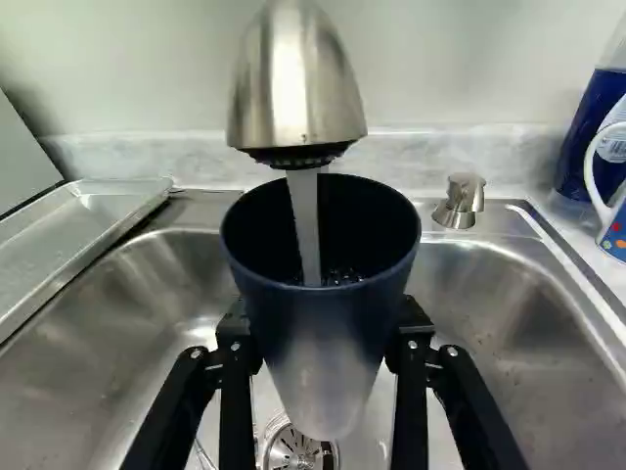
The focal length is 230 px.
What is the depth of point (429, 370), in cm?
11.5
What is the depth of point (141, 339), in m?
0.34
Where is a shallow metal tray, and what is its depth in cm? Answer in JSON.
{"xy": [82, 235], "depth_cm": 33.5}
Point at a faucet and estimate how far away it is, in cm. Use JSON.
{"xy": [296, 89], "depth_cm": 7.3}
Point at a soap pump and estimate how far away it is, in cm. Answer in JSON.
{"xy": [461, 202], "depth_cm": 28.3}
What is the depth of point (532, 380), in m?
0.24
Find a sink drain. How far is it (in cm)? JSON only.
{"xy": [294, 447], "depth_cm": 31.1}
